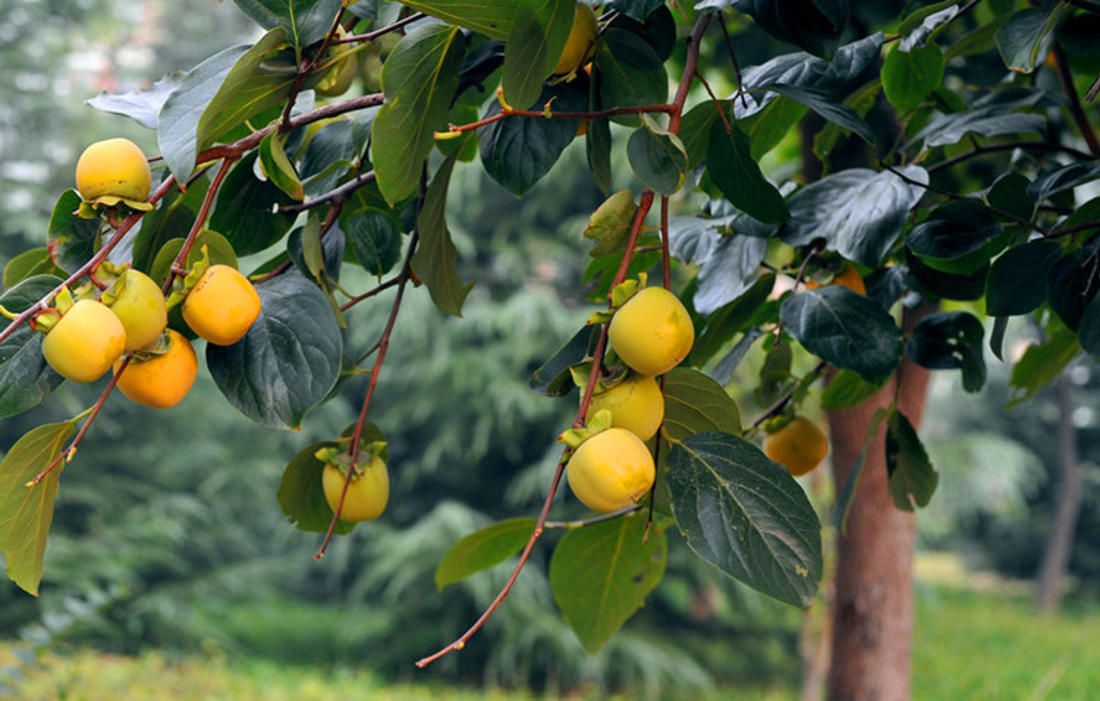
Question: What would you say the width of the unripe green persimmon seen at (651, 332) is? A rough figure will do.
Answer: Roughly 5 centimeters.

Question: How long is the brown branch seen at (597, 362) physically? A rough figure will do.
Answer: Roughly 43 centimeters.

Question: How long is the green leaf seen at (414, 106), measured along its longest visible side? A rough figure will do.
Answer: Roughly 12 centimeters.

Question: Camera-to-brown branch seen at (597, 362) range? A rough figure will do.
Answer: Roughly 84 centimeters.

